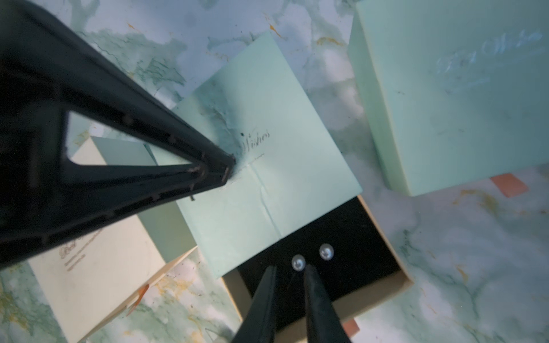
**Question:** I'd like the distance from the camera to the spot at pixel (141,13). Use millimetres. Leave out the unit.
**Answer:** 158

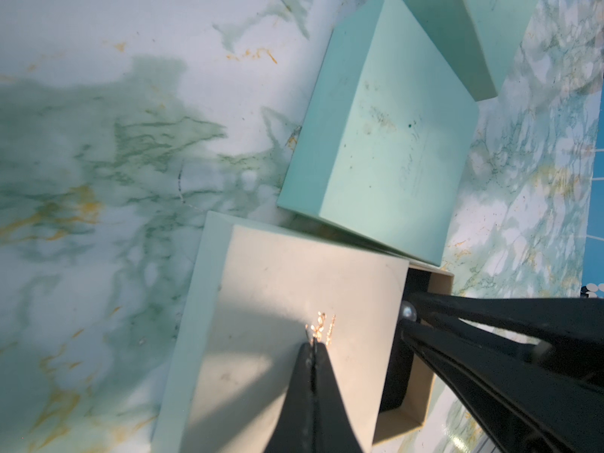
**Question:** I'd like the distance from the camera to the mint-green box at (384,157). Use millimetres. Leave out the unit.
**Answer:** 108

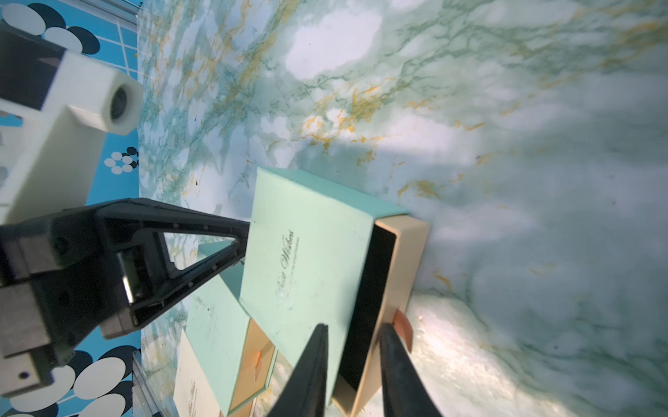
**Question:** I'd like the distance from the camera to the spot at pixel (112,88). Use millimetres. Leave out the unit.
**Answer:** 122

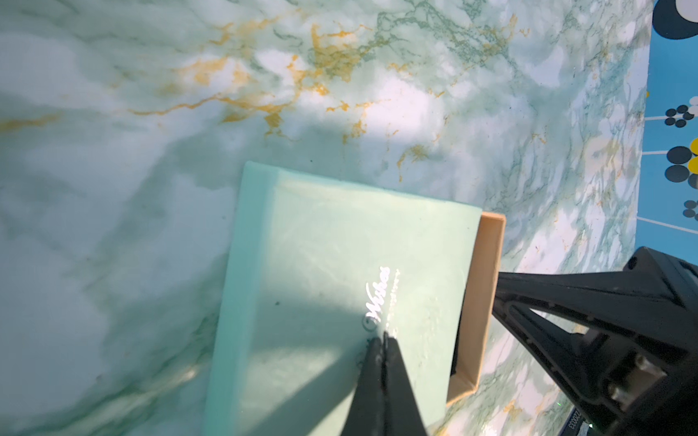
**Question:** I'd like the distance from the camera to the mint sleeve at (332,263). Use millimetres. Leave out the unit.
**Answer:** 85

